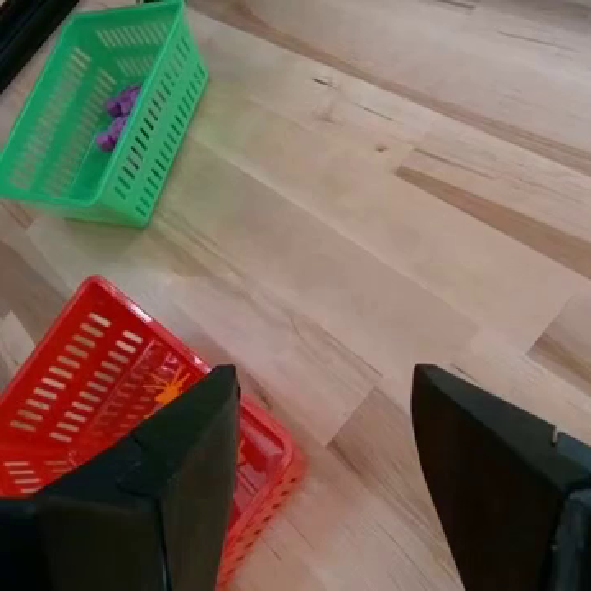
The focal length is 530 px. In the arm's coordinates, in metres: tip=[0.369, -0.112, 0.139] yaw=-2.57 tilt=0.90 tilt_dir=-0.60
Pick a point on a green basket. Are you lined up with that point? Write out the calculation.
Green basket: at (125, 46)
Going straight down, the gripper lands at: (458, 470)
Offset right in the picture ≈ -0.184 m
Offset up in the picture ≈ 0.297 m
Picture right, in the arm's axes = (cos(yaw), sin(yaw)) = (cos(-2.57), sin(-2.57)) = (-0.841, -0.541)
Picture up, in the arm's axes = (-sin(yaw), cos(yaw)) = (0.541, -0.841)
Move = offset right × picture right + offset up × picture up = -0.184 × (-0.841, -0.541) + 0.297 × (0.541, -0.841) = (0.315, -0.150) m
New position = tip + move = (0.369, -0.112) + (0.315, -0.150) = (0.684, -0.262) m
Distance to move = √(0.315² + (-0.150)²) = 0.349 m
Lined up (within 0.02 m)? 0.349 ≥ 0.02, so no
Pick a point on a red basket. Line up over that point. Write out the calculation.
Red basket: at (110, 366)
Going straight down, the gripper lands at: (458, 470)
Offset right in the picture ≈ -0.182 m
Offset up in the picture ≈ 0.063 m
Picture right, in the arm's axes = (cos(yaw), sin(yaw)) = (cos(-2.57), sin(-2.57)) = (-0.841, -0.541)
Picture up, in the arm's axes = (-sin(yaw), cos(yaw)) = (0.541, -0.841)
Move = offset right × picture right + offset up × picture up = -0.182 × (-0.841, -0.541) + 0.063 × (0.541, -0.841) = (0.187, 0.045) m
New position = tip + move = (0.369, -0.112) + (0.187, 0.045) = (0.556, -0.067) m
Distance to move = √(0.187² + 0.045²) = 0.192 m
Lined up to begin with (within 0.02 m)? 0.192 ≥ 0.02, so no
